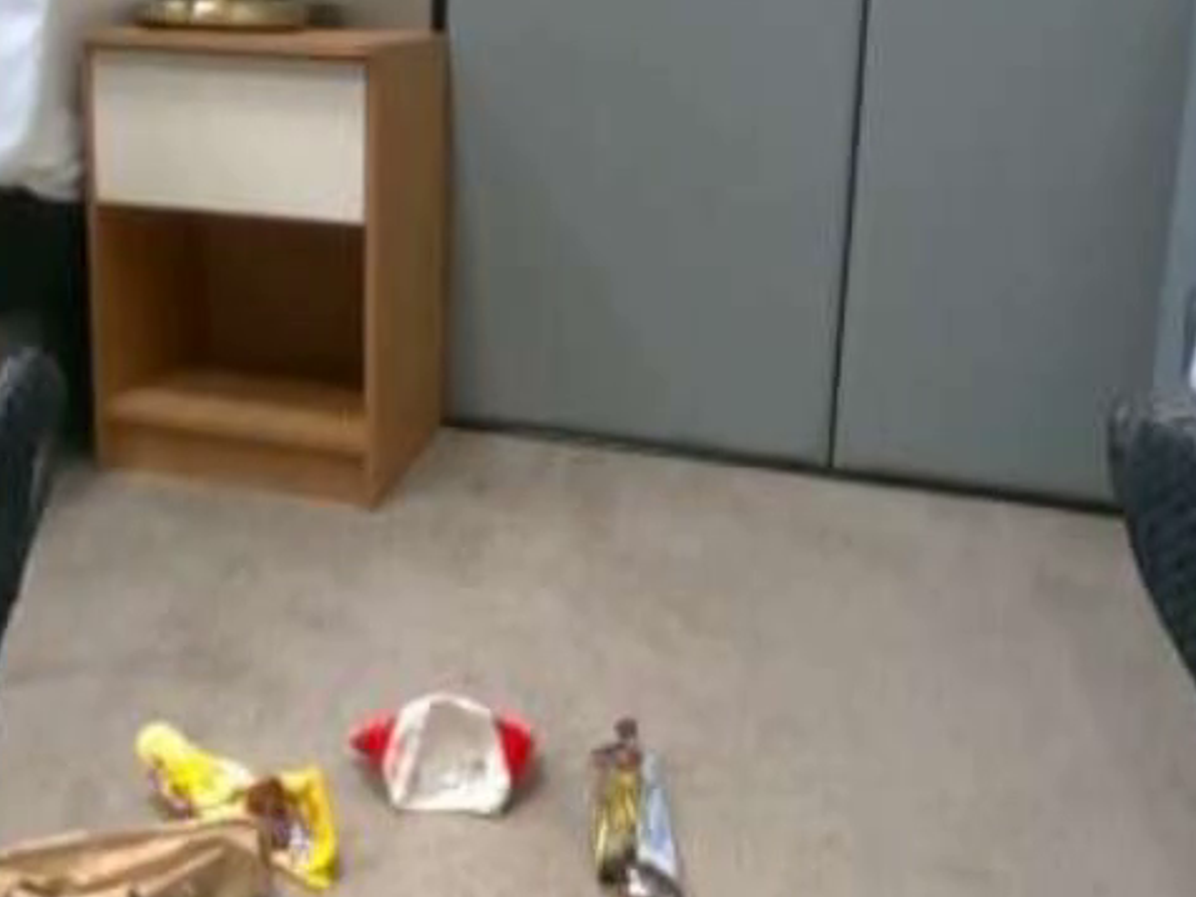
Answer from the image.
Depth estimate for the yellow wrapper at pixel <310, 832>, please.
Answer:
95.2 centimeters.
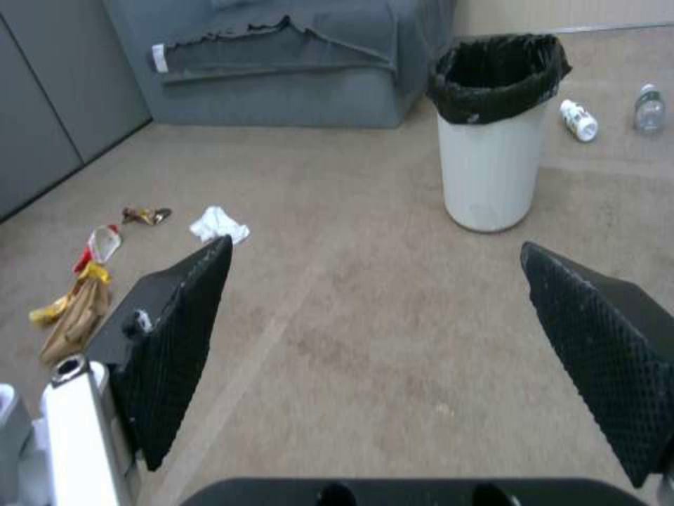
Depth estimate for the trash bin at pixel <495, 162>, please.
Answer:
69.5 centimeters.
